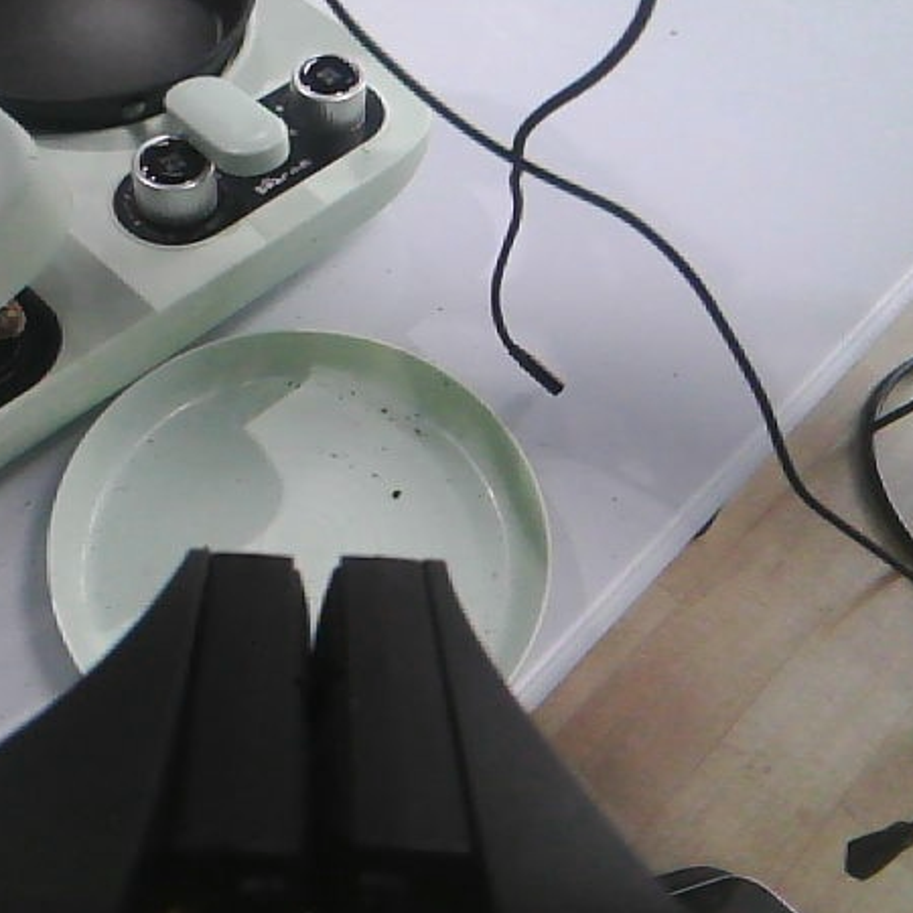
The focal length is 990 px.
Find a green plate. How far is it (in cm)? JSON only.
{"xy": [313, 447], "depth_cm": 40.6}
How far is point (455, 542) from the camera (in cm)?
38.4
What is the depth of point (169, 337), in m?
0.391
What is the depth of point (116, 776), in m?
0.073
